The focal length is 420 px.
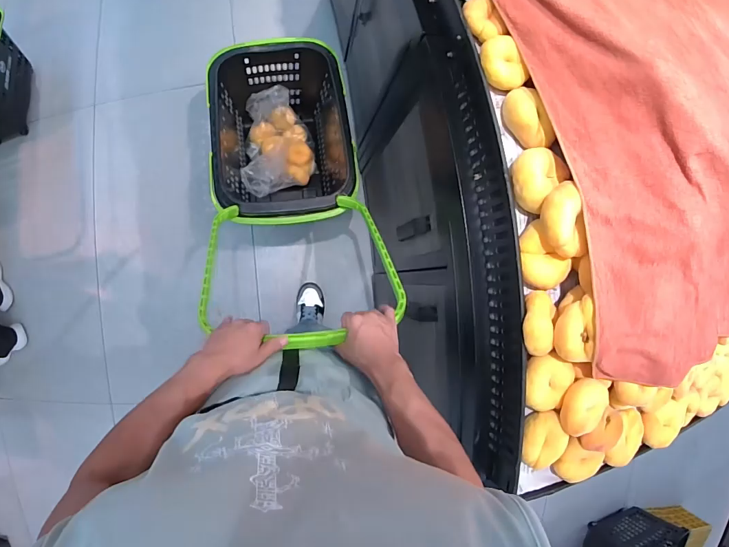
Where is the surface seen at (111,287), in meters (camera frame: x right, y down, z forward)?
(-0.903, 0.056, 1.319)

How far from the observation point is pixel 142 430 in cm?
39.8

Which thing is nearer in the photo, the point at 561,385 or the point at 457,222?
the point at 561,385

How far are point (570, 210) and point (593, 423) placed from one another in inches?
11.59

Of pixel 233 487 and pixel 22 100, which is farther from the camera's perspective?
pixel 22 100

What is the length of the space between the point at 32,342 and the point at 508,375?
1623 millimetres

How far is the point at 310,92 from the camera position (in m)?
1.23

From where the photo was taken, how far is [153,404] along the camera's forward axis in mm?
433

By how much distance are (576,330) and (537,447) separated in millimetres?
185

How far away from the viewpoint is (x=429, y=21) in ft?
2.11

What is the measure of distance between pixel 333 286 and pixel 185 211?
1.910ft

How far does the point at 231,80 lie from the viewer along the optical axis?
1.12 meters

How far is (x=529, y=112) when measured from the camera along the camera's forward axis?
21.33 inches

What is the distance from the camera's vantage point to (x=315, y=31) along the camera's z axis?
4.653 feet

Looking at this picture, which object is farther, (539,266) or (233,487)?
(539,266)

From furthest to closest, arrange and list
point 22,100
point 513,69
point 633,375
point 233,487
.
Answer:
point 22,100
point 513,69
point 633,375
point 233,487

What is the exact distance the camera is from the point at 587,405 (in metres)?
0.51

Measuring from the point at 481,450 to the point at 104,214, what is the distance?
1.42 metres

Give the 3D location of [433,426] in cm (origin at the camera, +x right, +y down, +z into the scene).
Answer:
(9.7, 19.3, 51.6)

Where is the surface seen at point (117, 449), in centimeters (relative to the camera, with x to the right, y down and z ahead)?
(-25.6, 19.8, 37.2)

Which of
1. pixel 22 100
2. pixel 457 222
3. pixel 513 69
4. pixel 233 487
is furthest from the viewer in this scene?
pixel 22 100

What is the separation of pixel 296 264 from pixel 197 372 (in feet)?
3.05

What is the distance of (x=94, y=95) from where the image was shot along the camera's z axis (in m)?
1.29
